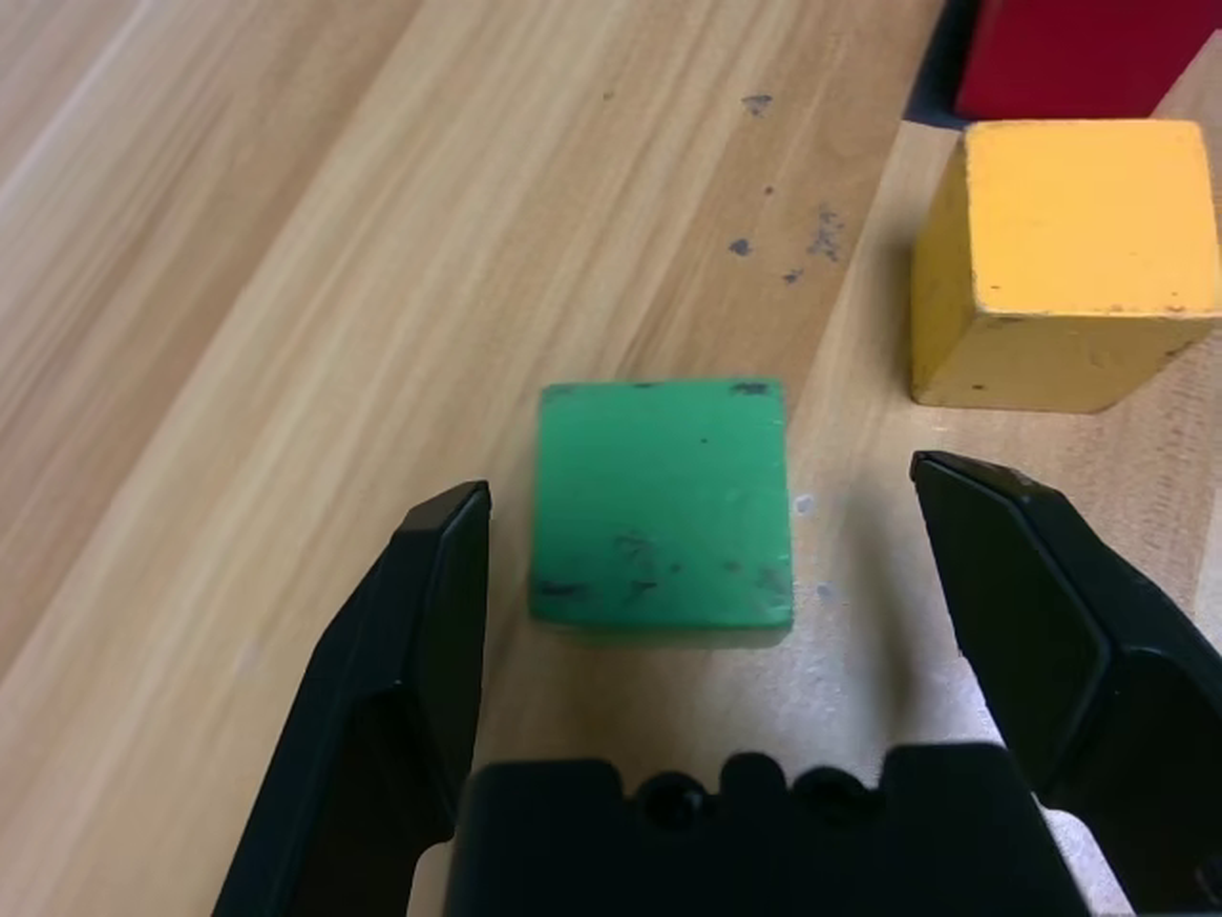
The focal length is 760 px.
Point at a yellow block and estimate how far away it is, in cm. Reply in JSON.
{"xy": [1066, 276], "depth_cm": 12.1}
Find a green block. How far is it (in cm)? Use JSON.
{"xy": [659, 488], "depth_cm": 11.9}
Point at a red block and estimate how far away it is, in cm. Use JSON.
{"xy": [1051, 58], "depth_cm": 16.0}
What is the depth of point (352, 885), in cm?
7.0
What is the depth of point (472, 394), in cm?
17.4
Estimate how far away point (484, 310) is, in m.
0.18
